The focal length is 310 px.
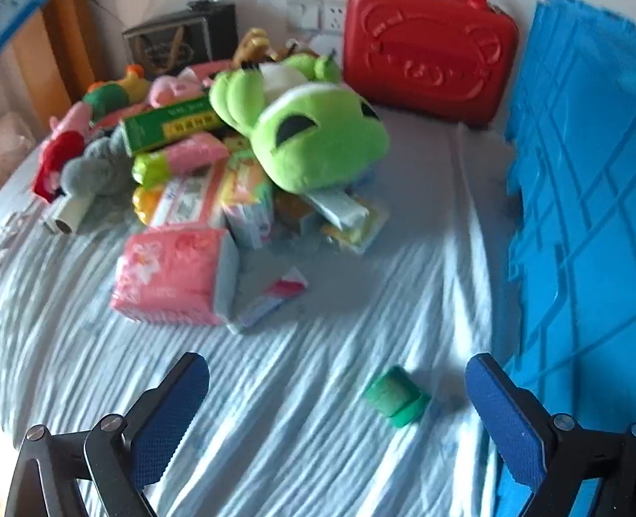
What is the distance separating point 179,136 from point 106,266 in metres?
0.169

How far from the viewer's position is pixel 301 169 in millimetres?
261

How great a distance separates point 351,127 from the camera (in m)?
0.264

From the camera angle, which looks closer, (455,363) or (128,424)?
(128,424)

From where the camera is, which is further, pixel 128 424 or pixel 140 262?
pixel 140 262

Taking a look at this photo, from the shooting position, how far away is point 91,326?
25.8 centimetres

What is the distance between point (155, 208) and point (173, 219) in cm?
3.4

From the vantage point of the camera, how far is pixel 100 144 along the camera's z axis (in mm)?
317

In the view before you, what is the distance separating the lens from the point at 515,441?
65 mm

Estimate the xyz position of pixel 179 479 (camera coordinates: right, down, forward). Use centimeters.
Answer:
(-12.5, 19.0, 20.3)

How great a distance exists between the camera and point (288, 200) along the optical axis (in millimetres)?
314

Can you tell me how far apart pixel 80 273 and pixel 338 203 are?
0.303 m

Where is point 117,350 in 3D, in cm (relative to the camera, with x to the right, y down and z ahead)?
(-19.9, 8.9, 25.4)

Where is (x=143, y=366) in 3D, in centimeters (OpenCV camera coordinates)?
(-16.9, 10.1, 25.4)

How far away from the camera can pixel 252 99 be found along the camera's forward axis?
0.890 ft

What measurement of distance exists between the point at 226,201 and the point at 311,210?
85 millimetres

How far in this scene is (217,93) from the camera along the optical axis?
276 mm

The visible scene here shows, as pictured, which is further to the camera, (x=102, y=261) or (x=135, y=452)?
(x=102, y=261)

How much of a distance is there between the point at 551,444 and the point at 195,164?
1.132 feet

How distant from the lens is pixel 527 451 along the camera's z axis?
0.057 m
